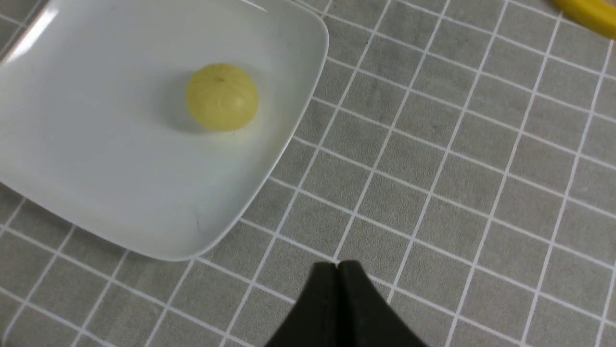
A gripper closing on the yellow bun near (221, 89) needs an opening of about 5 centimetres.
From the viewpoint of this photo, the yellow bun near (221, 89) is 32 centimetres away.
